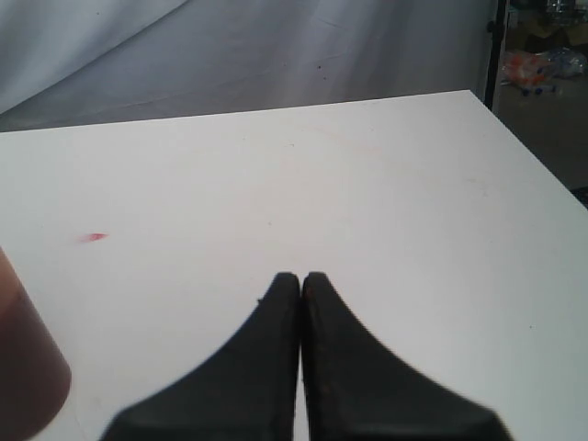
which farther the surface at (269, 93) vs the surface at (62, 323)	the surface at (269, 93)
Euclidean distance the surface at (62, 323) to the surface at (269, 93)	35.4 inches
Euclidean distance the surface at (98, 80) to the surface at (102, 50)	3.0 inches
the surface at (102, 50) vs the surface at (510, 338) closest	the surface at (510, 338)
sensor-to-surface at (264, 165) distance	21.5 inches
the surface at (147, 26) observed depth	41.7 inches
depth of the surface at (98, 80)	44.0 inches
